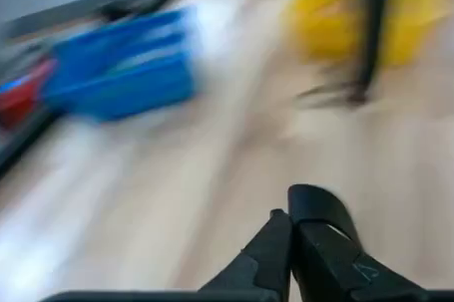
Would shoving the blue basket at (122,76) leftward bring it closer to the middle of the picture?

No.

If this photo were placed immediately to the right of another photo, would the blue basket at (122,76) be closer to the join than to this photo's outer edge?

Yes.

